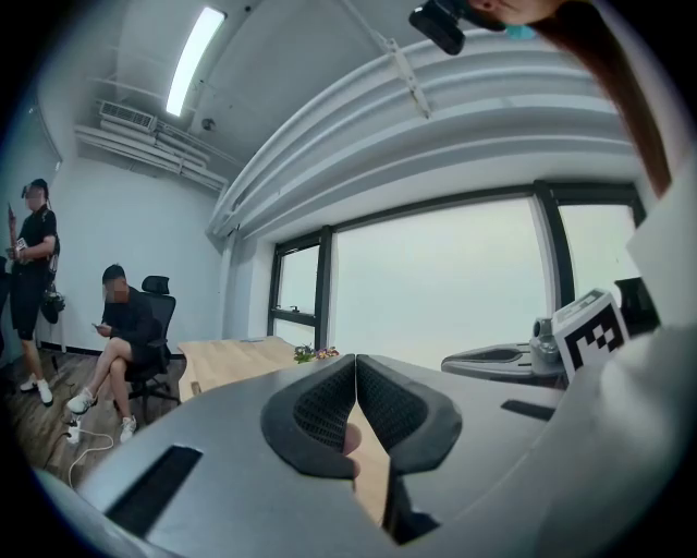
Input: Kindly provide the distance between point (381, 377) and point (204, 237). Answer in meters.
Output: My estimate is 3.084 m.
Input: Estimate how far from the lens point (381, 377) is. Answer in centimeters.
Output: It's about 7.4 cm away.
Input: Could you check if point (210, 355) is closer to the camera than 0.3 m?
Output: No.
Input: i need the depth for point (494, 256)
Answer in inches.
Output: Depth: 31.5 in.
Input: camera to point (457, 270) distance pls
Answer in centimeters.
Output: Point (457, 270) sits about 92.3 cm away.
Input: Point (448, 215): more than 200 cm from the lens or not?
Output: No.
